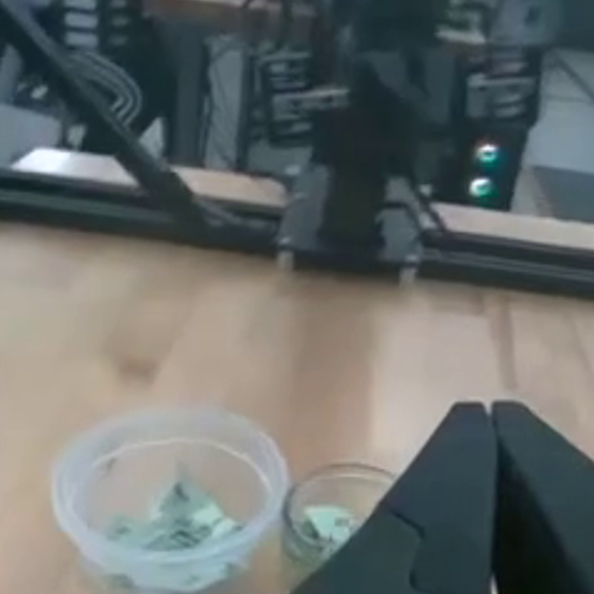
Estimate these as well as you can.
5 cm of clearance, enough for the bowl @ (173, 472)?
No
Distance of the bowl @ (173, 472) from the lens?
42 cm
